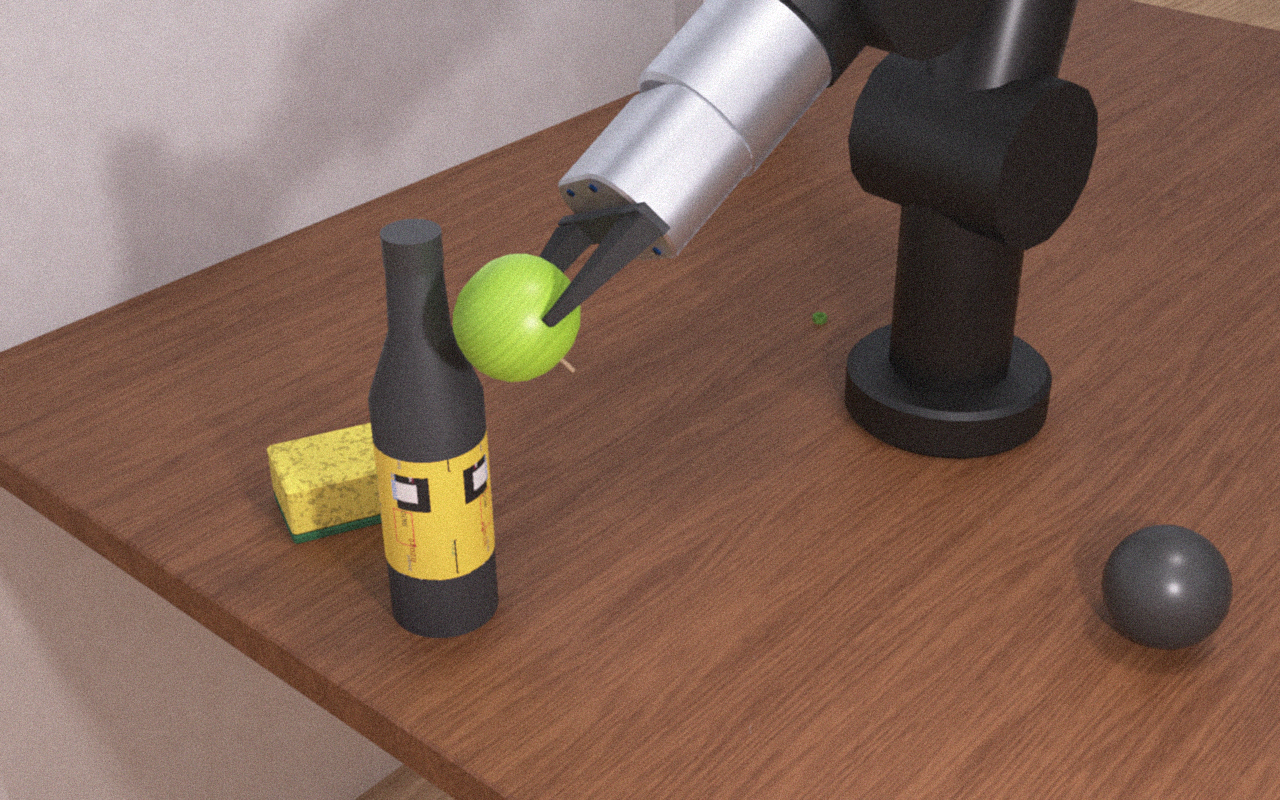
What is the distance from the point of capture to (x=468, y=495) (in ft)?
2.712

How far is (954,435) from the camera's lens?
1.000 meters

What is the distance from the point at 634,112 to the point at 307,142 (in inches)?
23.74

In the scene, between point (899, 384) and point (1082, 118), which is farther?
point (899, 384)

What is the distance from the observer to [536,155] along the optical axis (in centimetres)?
145.9

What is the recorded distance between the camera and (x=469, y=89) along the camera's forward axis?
1422mm

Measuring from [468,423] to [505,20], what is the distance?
28.17 inches

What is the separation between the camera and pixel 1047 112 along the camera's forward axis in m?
0.911

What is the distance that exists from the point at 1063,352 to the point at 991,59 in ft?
0.950

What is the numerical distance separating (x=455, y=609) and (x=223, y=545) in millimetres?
173

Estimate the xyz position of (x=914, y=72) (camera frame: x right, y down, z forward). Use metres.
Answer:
(0.166, -0.198, 0.951)

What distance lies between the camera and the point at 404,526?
0.830 meters

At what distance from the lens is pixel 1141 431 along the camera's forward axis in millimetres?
1040

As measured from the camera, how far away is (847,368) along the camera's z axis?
1.053 m

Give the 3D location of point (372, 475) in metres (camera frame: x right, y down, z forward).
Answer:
(-0.159, 0.045, 0.939)

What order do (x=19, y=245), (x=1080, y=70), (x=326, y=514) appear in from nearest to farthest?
(x=326, y=514) < (x=19, y=245) < (x=1080, y=70)

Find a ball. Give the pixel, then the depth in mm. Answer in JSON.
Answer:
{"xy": [1167, 587], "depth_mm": 812}

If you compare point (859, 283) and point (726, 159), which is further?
point (859, 283)

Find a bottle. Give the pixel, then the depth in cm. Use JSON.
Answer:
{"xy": [430, 448], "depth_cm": 80.2}
